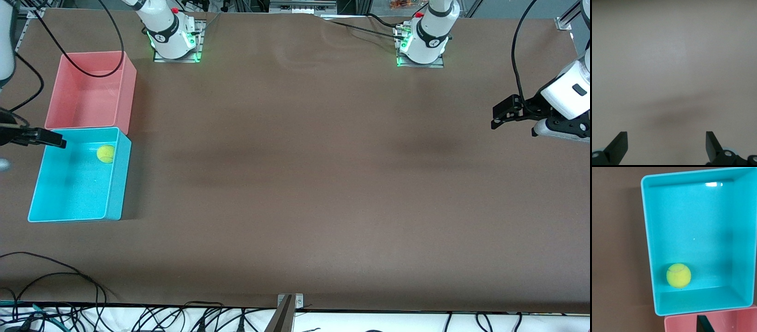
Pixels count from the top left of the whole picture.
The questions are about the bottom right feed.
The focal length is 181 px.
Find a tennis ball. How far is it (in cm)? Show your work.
Pixel: (678, 275)
Edge pixels: (666, 275), (691, 275)
Span in pixels = 691 - 666 = 25 px
Physical span ~ 6.5 cm
Depth = focal length * physical span / span in pixels = 181 * 6.5 / 25 = 47.1 cm
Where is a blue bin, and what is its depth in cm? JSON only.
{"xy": [702, 225], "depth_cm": 48.7}
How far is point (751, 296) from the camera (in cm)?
42.5
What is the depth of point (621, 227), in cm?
48.3
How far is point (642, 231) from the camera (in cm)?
48.8
